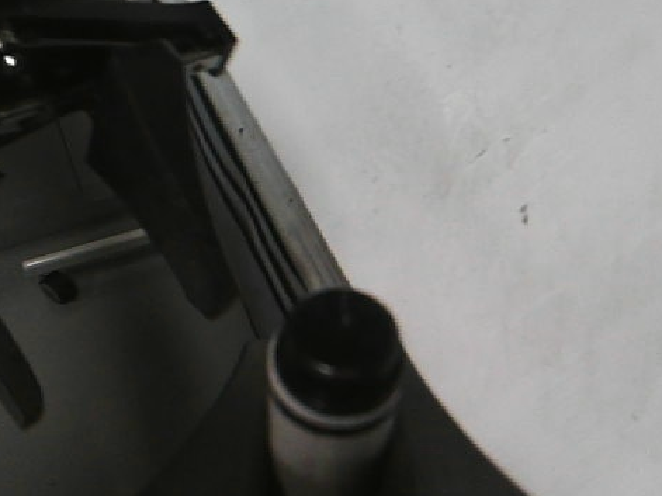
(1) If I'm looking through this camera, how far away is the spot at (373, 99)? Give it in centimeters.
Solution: ~34.4cm
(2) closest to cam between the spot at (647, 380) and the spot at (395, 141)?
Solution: The spot at (647, 380)
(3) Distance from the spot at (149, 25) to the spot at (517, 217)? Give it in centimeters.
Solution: ~16.5cm
